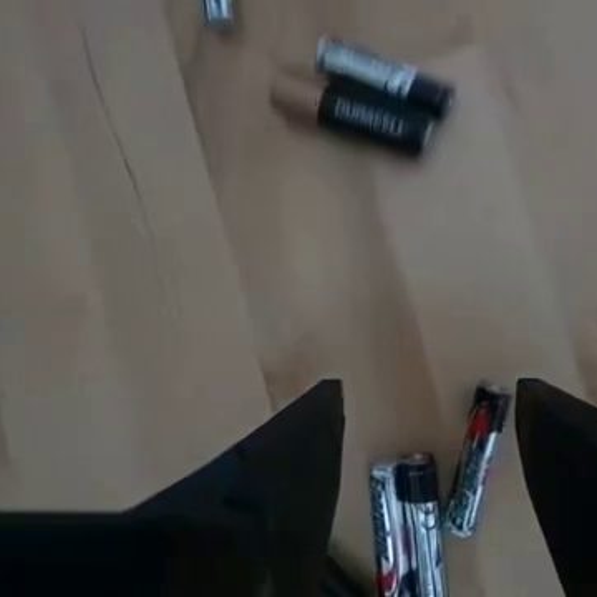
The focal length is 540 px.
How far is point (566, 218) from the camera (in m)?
0.16
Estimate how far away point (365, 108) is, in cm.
15.5
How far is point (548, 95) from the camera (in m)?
0.16
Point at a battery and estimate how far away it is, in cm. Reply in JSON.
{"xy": [493, 398], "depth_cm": 15.5}
